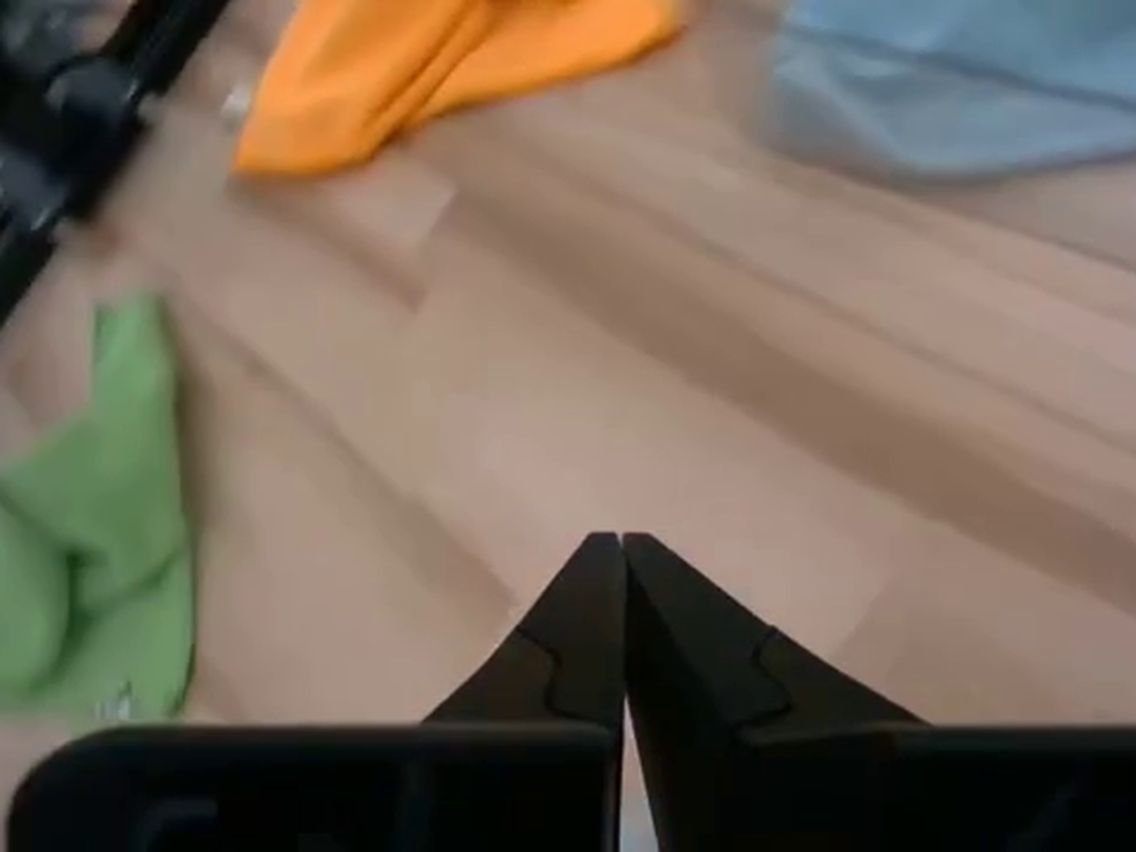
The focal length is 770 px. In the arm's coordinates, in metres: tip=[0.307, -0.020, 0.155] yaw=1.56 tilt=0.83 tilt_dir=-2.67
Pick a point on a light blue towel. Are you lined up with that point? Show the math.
Light blue towel: pixel (1061, 81)
Spot straight below the gripper: (822, 646)
Error right in the image ≈ 0.101 m
Error up in the image ≈ 0.179 m
Image right, in the arm's axes = (cos(yaw), sin(yaw)) = (cos(1.56), sin(1.56)) = (0.011, 1.000)
Image up, in the arm's axes = (-sin(yaw), cos(yaw)) = (-1.000, 0.011)
Move = error right × image right + error up × image up = 0.101 × (0.011, 1.000) + 0.179 × (-1.000, 0.011) = (-0.178, 0.103) m
New position = tip + move = (0.307, -0.020) + (-0.178, 0.103) = (0.129, 0.083) m
Length of the move = √((-0.178)² + 0.103²) = 0.206 m
Lined up (within 0.02 m)? 0.206 ≥ 0.02, so no
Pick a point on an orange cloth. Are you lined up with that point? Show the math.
Orange cloth: pixel (382, 62)
Spot straight below the gripper: (822, 646)
Error right in the image ≈ -0.189 m
Error up in the image ≈ 0.307 m
Image right, in the arm's axes = (cos(yaw), sin(yaw)) = (cos(1.56), sin(1.56)) = (0.011, 1.000)
Image up, in the arm's axes = (-sin(yaw), cos(yaw)) = (-1.000, 0.011)
Move = error right × image right + error up × image up = -0.189 × (0.011, 1.000) + 0.307 × (-1.000, 0.011) = (-0.309, -0.186) m
New position = tip + move = (0.307, -0.020) + (-0.309, -0.186) = (-0.002, -0.206) m
Length of the move = √((-0.309)² + (-0.186)²) = 0.361 m
Lined up (within 0.02 m)? 0.361 ≥ 0.02, so no
